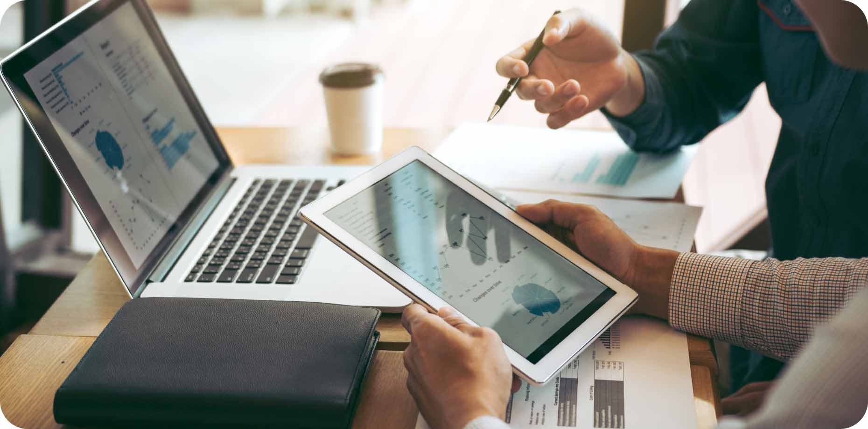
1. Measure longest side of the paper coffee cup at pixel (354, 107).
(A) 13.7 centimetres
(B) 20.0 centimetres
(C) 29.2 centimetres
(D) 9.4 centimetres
(D)
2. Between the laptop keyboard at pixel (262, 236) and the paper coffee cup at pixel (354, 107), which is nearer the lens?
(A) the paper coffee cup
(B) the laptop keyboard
(B)
